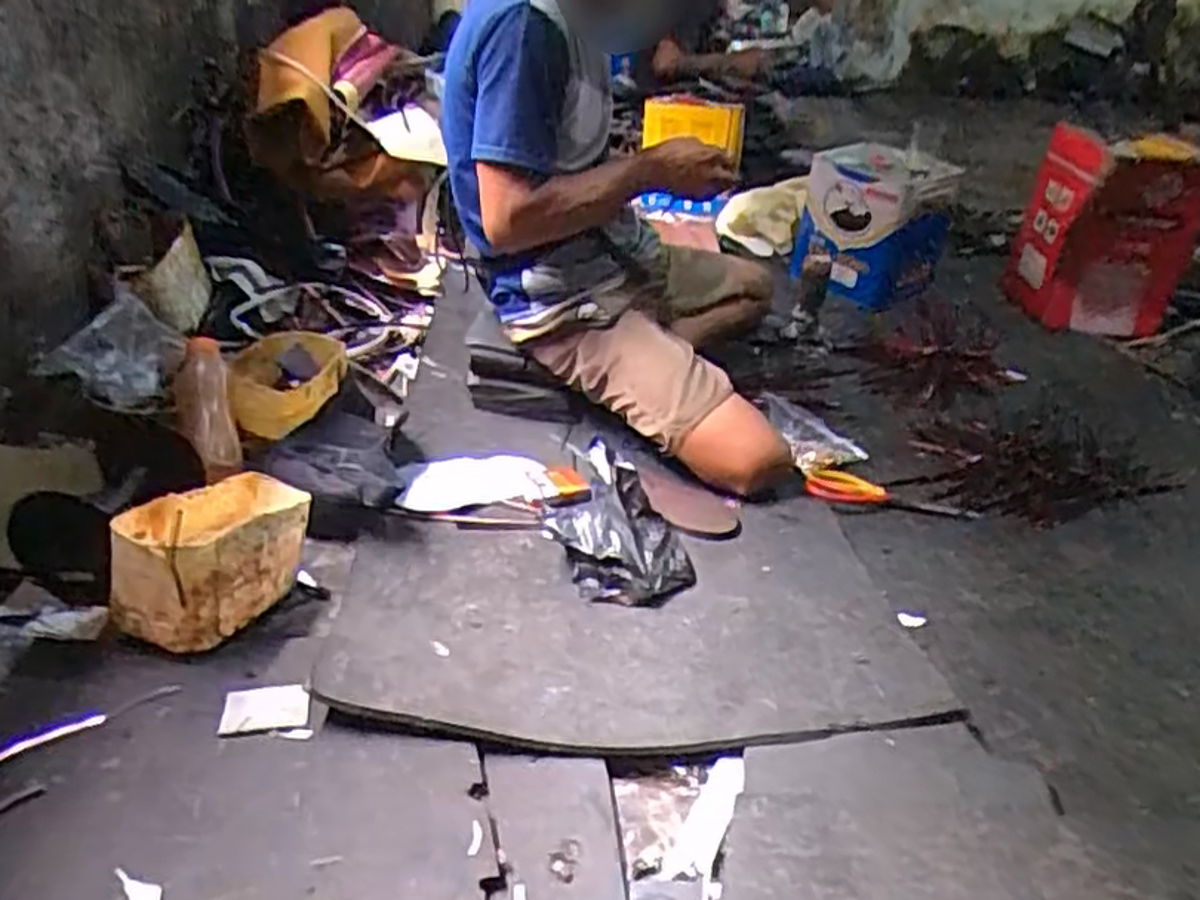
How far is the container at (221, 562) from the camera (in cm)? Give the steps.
Edge pixels: (110, 561), (301, 561)
Physical size ≈ 19.2 cm
Apparent size = 301 − 110 = 191 px
Focal length ≈ 920 px
Depth = focal length × physical size ÷ apparent size = 920 × 19.2 ÷ 191 = 92.5 cm
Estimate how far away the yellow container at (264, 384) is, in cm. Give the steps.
Edge pixels: (227, 376), (345, 375)
Physical size ≈ 16.7 cm
Apparent size = √((345 − 227)² + (376 − 375)²) = 118 px
Depth = focal length × physical size ÷ apparent size = 920 × 16.7 ÷ 118 = 130.2 cm
